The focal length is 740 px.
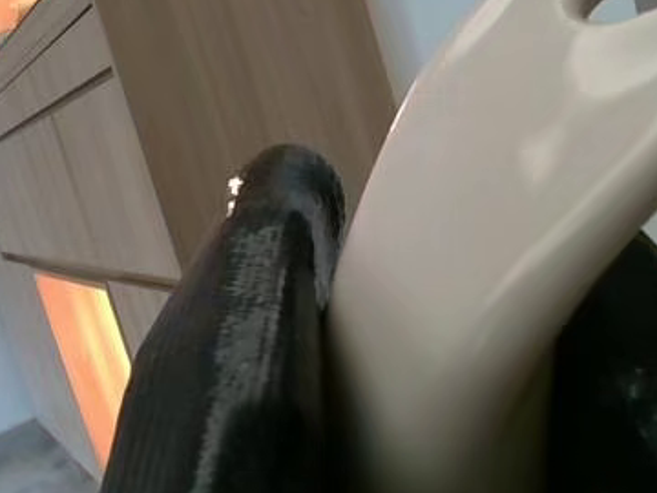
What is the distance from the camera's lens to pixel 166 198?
96.4 cm

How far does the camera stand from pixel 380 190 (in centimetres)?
6.7

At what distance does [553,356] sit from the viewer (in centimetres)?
6.5

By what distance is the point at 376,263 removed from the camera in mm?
64

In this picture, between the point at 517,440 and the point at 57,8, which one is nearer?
the point at 517,440

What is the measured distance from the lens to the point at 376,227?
6.5cm

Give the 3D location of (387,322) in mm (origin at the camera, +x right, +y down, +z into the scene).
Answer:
(5, 6, 63)

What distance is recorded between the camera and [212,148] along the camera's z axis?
99.5 cm

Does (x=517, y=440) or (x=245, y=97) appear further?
(x=245, y=97)

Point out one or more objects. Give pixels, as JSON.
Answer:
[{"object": "dustpan grip", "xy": [519, 216]}]

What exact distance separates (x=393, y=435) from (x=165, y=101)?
94.7cm

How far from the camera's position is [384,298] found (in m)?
0.063

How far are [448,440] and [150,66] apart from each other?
0.954 metres

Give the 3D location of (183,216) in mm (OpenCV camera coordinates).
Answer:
(-195, -41, 975)

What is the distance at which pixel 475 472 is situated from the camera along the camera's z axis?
0.203 ft
